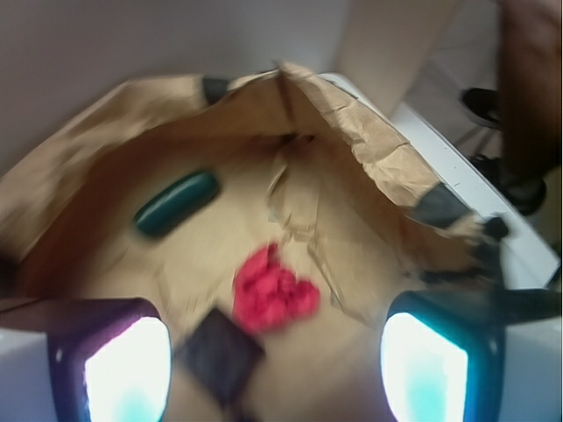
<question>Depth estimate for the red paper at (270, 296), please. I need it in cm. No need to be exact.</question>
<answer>18 centimeters</answer>
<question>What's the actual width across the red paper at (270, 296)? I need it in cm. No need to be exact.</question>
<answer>5 centimeters</answer>
